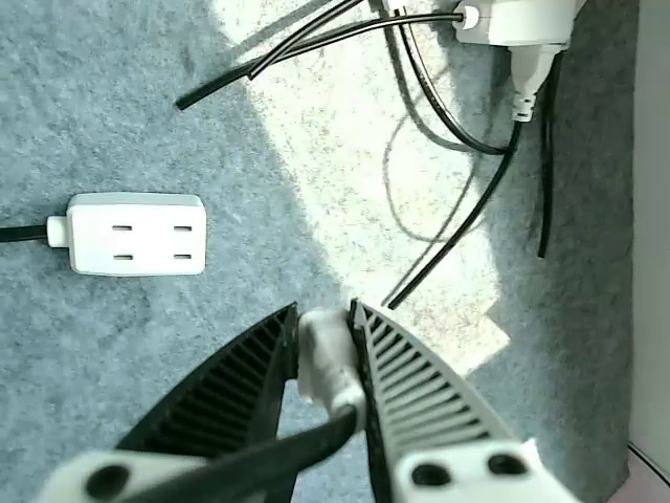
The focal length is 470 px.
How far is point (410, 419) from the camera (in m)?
0.087
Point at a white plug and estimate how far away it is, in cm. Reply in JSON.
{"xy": [322, 362], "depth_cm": 11.5}
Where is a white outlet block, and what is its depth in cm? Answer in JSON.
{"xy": [137, 234], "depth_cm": 19.9}
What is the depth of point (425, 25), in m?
0.258
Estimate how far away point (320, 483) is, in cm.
35.0
